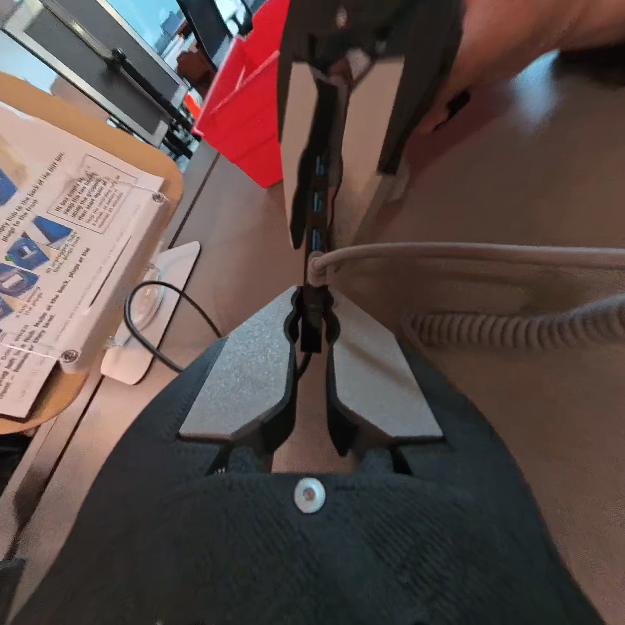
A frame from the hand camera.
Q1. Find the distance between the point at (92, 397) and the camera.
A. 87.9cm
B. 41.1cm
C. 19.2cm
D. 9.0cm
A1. B

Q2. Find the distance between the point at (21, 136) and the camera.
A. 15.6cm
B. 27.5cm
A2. B

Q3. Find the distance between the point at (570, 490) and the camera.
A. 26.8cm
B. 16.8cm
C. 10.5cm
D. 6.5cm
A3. C

